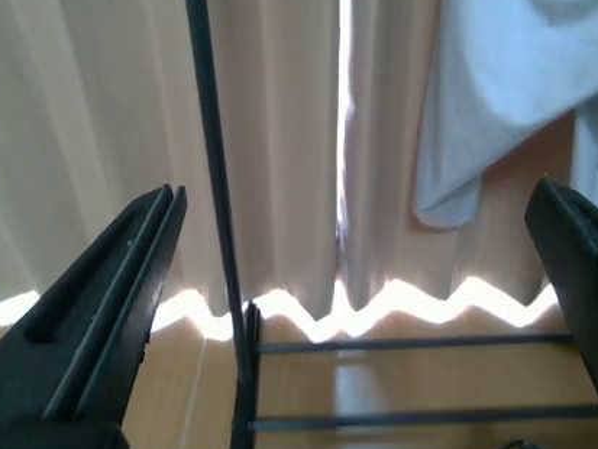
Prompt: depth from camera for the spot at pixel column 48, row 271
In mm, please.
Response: About 964 millimetres

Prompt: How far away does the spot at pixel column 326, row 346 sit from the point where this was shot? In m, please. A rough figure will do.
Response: About 0.93 metres

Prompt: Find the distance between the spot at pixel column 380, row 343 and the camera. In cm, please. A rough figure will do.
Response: About 92 centimetres

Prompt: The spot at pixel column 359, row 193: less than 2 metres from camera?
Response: Yep

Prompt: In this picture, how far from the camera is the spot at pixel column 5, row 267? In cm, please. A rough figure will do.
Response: About 96 centimetres

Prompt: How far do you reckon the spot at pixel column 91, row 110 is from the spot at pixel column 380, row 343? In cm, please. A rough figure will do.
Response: About 65 centimetres

